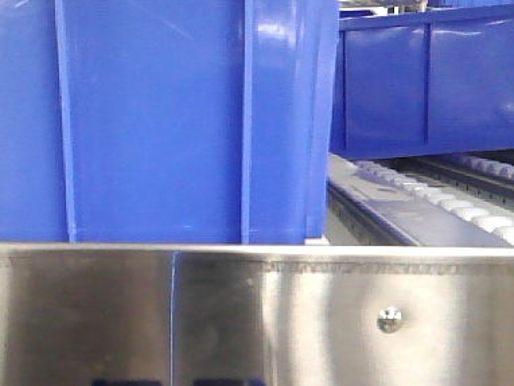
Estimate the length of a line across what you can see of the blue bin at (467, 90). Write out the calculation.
True size ≈ 17.1 cm
Edge pixels: (462, 9), (472, 150)
Apparent size = √((472 − 462)² + (150 − 9)²) = 141 px
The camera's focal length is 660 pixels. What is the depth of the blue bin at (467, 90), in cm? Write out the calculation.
Depth = focal length × true size / apparent size = 660 × 17.1 / 141 = 80.0 cm
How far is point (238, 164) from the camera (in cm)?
25.0
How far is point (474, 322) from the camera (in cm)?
23.7
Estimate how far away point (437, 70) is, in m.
0.822
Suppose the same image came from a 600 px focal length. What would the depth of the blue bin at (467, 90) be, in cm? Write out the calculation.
Depth = focal length × true size / apparent size = 600 × 17.1 / 141 = 72.8 cm
